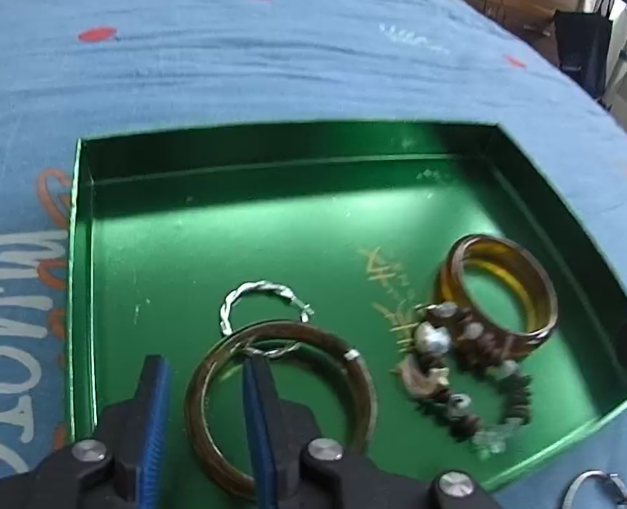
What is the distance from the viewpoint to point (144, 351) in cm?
17.4

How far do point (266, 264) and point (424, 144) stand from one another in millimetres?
157

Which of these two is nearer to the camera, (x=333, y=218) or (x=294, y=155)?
(x=333, y=218)

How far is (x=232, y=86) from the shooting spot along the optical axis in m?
0.335

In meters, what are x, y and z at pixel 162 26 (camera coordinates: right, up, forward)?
(-0.150, 0.249, 0.406)

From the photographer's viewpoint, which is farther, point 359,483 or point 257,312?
point 257,312

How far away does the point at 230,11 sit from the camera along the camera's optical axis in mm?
466

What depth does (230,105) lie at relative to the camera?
31.3cm

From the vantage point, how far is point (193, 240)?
8.63 inches

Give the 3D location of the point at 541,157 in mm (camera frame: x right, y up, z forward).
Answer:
(223, 88, 370)

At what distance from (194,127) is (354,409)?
0.557 feet

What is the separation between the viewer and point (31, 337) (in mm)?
163

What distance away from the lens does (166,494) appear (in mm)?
138

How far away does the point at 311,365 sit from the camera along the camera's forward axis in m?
0.188

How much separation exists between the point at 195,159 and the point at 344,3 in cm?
47.0

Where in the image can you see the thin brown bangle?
(197, 413)

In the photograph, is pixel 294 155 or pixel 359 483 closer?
pixel 359 483

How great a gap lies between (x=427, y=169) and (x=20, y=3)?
592 millimetres
